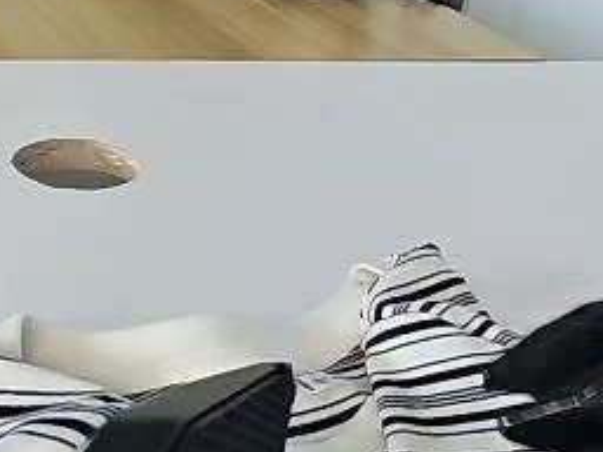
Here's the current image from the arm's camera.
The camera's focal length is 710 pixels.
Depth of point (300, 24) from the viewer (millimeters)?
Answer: approx. 630 millimeters
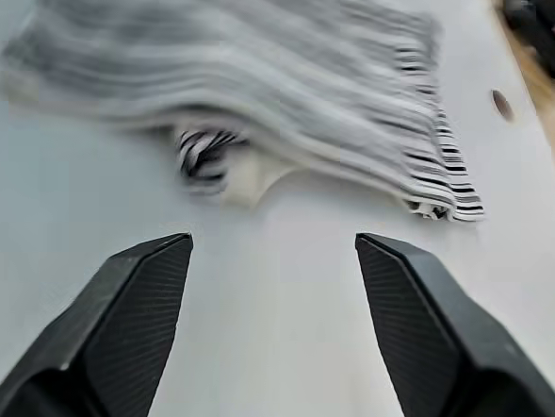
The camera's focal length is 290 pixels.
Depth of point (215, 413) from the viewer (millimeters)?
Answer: approx. 108 millimeters
